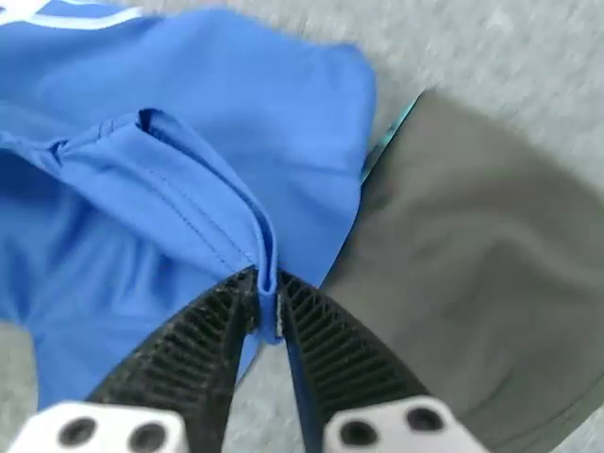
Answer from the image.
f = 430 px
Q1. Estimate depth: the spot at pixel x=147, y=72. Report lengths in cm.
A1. Approximately 22 cm

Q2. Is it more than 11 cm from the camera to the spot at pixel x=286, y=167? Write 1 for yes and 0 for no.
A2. 1

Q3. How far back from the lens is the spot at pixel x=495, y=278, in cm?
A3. Approximately 21 cm

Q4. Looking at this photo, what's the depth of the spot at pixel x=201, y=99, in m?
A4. Approximately 0.22 m

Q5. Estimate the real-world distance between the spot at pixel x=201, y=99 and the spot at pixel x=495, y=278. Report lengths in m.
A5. Approximately 0.17 m

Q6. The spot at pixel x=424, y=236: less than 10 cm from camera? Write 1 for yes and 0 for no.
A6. 0

